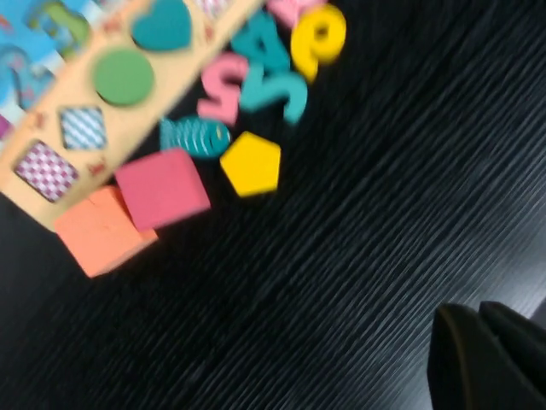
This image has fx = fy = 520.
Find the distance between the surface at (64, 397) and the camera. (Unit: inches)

Maybe 11.8 in.

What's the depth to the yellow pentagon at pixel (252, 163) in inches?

I'd estimate 11.8 in.

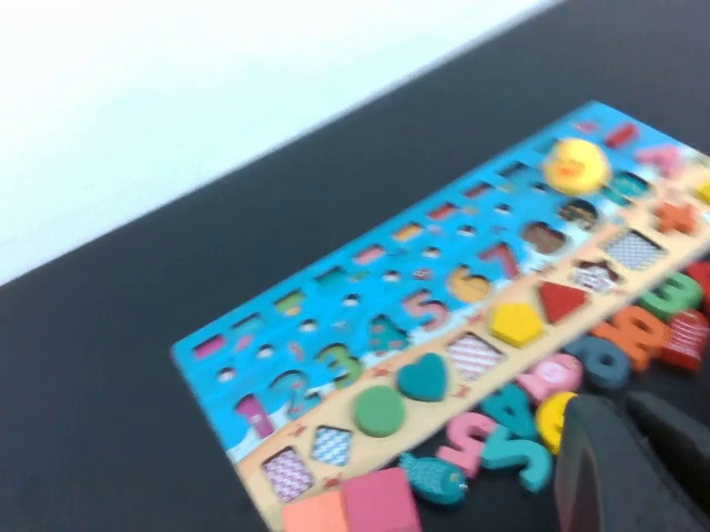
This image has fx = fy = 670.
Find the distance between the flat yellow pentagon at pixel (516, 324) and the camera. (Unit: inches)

Maybe 18.6 in.

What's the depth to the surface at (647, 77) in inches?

I'd estimate 26.7 in.

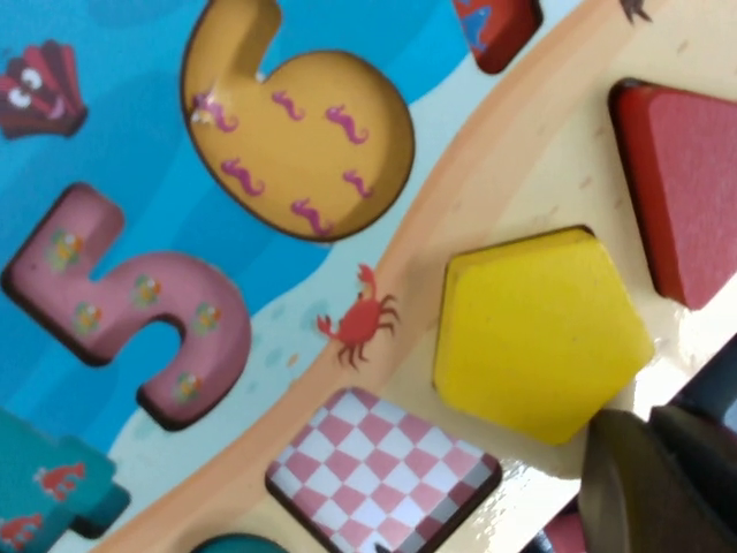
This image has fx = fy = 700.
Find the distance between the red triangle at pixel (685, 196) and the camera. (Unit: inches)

Maybe 4.3 in.

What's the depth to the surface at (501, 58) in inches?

I'd estimate 4.2 in.

